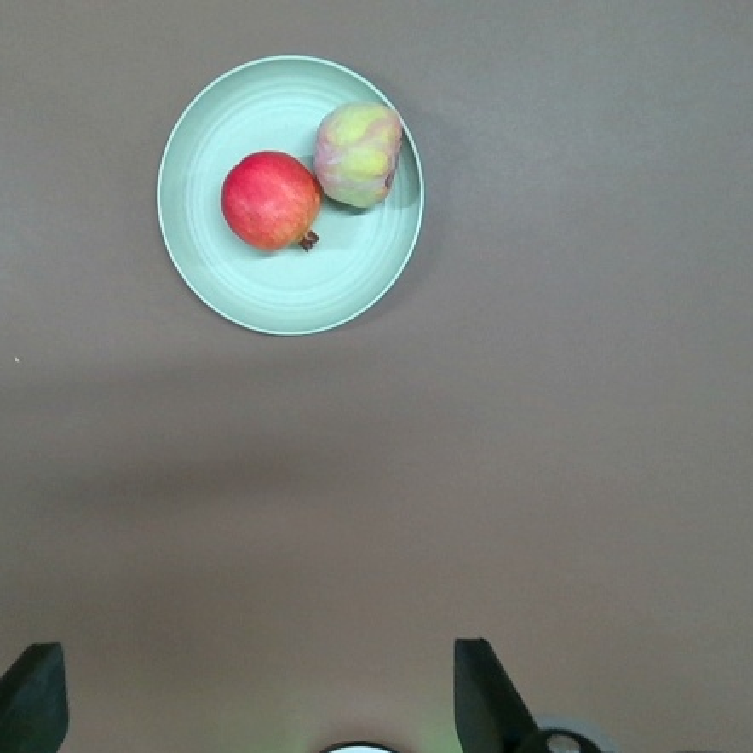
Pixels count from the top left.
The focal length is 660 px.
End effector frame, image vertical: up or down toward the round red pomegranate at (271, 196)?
Up
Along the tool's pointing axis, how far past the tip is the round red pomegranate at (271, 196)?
Approximately 14.5 inches
